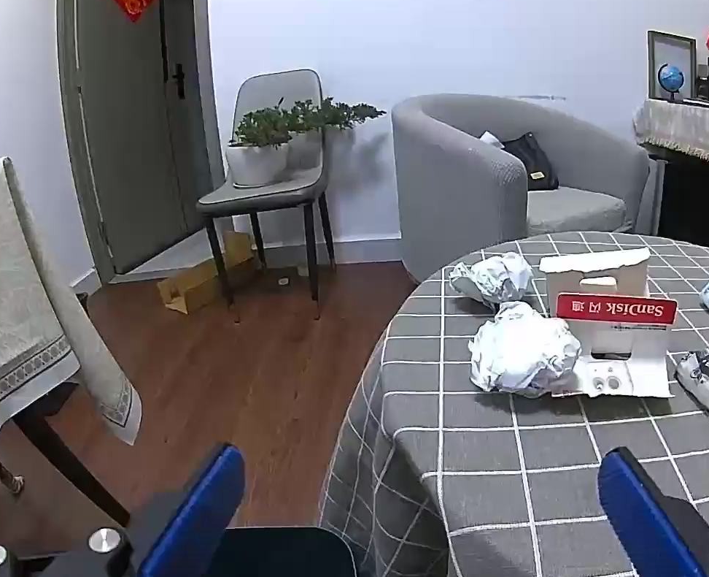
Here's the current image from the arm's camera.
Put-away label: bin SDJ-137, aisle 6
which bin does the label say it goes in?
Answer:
SDJ-137
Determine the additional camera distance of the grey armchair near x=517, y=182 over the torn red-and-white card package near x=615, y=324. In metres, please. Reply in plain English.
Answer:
Something like 0.682 metres.
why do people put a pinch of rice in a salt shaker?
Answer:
The rice absorbs moisture so the salt doesn't clump.
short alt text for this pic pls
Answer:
Robot gripper view of a living room
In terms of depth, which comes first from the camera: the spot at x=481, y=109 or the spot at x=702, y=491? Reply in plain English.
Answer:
The spot at x=702, y=491 is the nearer one.
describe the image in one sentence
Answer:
A living room with a wood floor, seen past two blue-padded gripper fingers, with crumpled paper and opened packaging on a checked tablecloth, plus an armchair and a chair holding a potted plant.
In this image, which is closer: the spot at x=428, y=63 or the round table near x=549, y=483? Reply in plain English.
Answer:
Going with the round table near x=549, y=483.
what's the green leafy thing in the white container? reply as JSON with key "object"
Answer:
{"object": "potted plant"}
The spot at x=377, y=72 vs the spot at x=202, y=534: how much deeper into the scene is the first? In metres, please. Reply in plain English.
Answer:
The spot at x=377, y=72 is 1.501 metres farther back.
